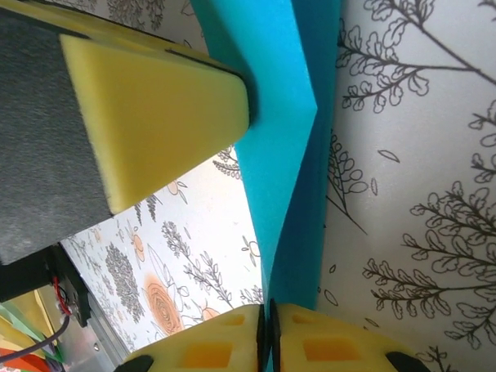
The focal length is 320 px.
Question: how far in front of the tool tip is the folded paper seen at (x=282, y=163), along the approach
Measure in mm.
Answer: It's 9 mm.

Question: Is the gripper's aim off the folded paper seen at (x=282, y=163) by no more than 20 mm? Return a boolean.
Answer: False

